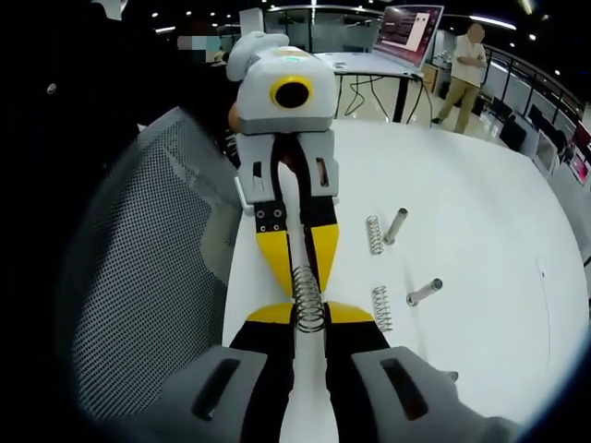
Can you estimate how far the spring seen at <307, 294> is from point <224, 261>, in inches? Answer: ~7.0 in
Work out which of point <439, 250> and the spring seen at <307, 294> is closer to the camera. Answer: The spring seen at <307, 294>
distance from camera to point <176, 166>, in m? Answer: ~0.202 m
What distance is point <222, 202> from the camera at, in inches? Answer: ~10.9 in
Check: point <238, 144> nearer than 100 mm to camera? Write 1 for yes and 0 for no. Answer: 0
